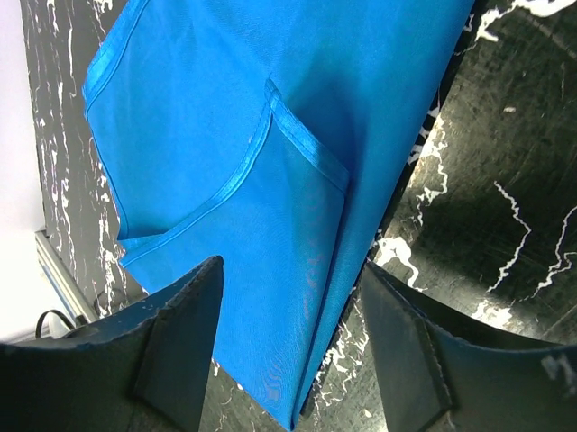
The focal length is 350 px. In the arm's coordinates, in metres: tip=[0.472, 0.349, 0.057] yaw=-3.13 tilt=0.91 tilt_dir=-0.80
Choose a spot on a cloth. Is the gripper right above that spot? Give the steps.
Cloth: at (255, 123)
Where the gripper would land: (332, 246)
Offset right in the image: about -0.058 m
Offset up in the image: about 0.059 m
Image right, in the arm's axes = (cos(yaw), sin(yaw)) = (cos(-3.13), sin(-3.13)) = (-1.000, -0.012)
Image up, in the arm's axes = (-sin(yaw), cos(yaw)) = (0.012, -1.000)
Move = offset right * image right + offset up * image up = -0.058 * (-1.000, -0.012) + 0.059 * (0.012, -1.000) = (0.059, -0.058) m
Goal = tip + move = (0.472, 0.349) + (0.059, -0.058) = (0.531, 0.291) m
Length of the move = sqrt(0.059^2 + (-0.058)^2) = 0.083 m
Lined up (within 0.02 m)? 0.083 >= 0.02, so no
